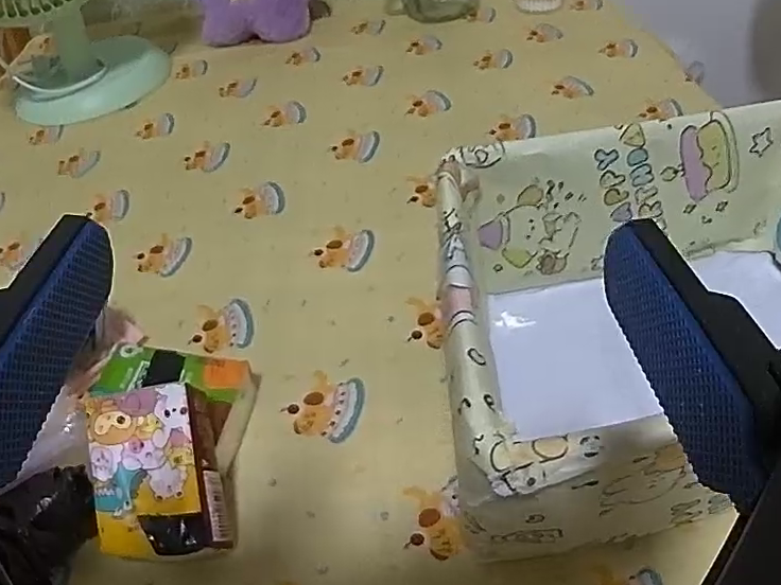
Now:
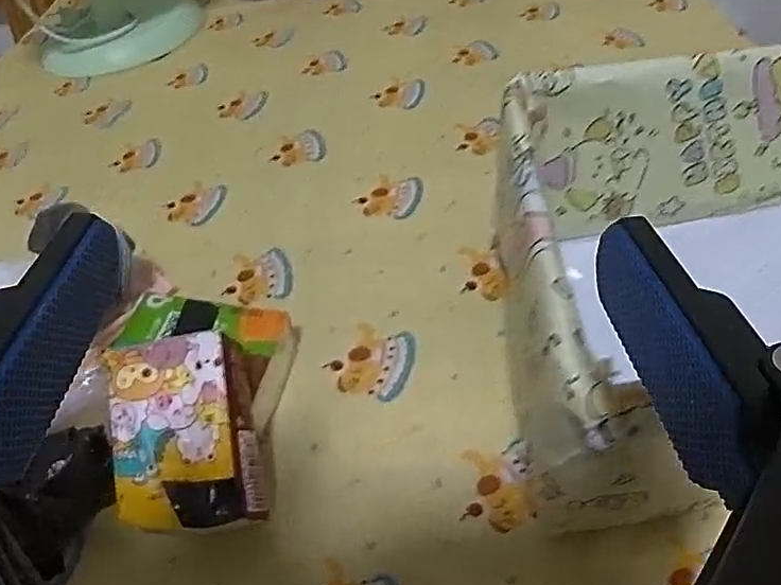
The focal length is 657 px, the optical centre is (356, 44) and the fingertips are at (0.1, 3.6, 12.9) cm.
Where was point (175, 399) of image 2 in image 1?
[147, 443]
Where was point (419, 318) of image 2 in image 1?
[368, 365]
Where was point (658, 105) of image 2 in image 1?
[586, 173]
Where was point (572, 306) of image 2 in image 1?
[488, 371]
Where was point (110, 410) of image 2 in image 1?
[90, 453]
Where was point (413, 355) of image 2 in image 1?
[362, 400]
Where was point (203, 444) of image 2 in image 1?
[173, 483]
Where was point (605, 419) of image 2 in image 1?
[506, 471]
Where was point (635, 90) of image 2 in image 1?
[563, 160]
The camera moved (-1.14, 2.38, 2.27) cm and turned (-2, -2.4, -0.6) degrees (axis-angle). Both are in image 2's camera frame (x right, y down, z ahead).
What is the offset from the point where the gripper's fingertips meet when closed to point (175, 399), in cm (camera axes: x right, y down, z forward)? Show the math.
Match in image 1: (147, 443)
Lens distortion: too large to triangulate
Estimated depth ≈ 20.1 cm
Right of the camera ≈ -6.4 cm
Down from the camera ≈ 12.5 cm
Offset = (right, down, depth) - fingertips = (-6.4, 12.5, 20.1) - (0.1, 3.6, 12.9) = (-6.5, 8.9, 7.2) cm
Would the fingertips close on that exact spot? no
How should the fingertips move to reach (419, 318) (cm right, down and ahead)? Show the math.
Match in image 1: (368, 365)
Lens distortion: too large to triangulate
Estimated depth ≈ 27.3 cm
Right of the camera ≈ 2.8 cm
Down from the camera ≈ 12.2 cm
Offset = (right, down, depth) - fingertips = (2.8, 12.2, 27.3) - (0.1, 3.6, 12.9) = (2.7, 8.6, 14.4) cm
Would the fingertips close on that exact spot? no
